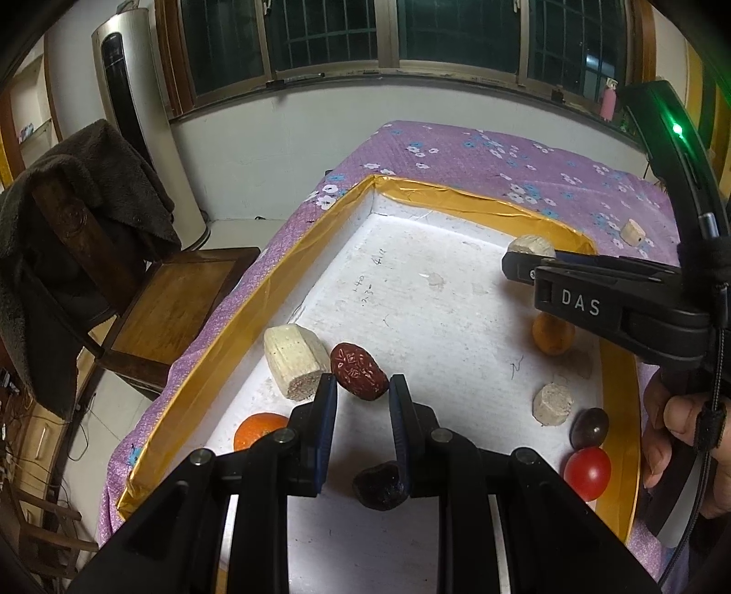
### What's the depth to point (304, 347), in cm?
13cm.

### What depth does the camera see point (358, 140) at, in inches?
46in.

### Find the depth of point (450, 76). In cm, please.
87cm.

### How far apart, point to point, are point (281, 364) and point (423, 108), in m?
1.27m.

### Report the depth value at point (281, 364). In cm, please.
13cm.

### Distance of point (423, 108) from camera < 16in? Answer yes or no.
No.

